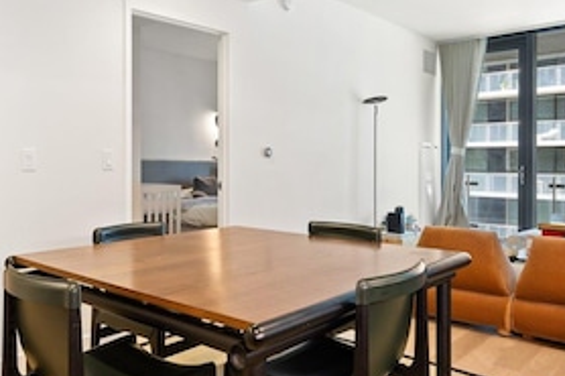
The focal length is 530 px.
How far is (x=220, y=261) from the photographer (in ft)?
6.69

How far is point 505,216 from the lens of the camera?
710cm

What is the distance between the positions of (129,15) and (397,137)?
3.94m

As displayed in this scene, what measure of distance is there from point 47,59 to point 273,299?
7.24 ft

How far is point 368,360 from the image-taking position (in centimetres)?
152

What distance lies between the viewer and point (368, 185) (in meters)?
5.94

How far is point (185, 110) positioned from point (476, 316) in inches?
170

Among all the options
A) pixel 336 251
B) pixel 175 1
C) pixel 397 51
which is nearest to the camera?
pixel 336 251

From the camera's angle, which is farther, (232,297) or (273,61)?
(273,61)

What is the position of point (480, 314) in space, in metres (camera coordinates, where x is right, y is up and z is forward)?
(1.26, -0.80, 3.64)

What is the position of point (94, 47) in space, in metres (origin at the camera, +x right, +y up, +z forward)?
(-1.17, 0.87, 3.16)

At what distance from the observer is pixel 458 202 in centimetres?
717

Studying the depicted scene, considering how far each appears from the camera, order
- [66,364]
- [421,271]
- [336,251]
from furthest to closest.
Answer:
[336,251], [421,271], [66,364]

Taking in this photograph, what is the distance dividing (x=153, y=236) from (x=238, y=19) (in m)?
2.23

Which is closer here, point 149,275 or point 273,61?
point 149,275

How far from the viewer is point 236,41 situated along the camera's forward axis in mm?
4204

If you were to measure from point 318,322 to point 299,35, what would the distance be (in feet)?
12.4

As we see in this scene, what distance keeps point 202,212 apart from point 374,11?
2846mm

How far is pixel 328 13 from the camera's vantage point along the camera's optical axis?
17.1 ft

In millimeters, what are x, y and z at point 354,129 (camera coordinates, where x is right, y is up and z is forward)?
(733, 639, 5675)

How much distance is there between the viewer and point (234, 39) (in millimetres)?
4182

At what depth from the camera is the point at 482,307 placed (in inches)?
143

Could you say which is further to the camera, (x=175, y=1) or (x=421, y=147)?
(x=421, y=147)
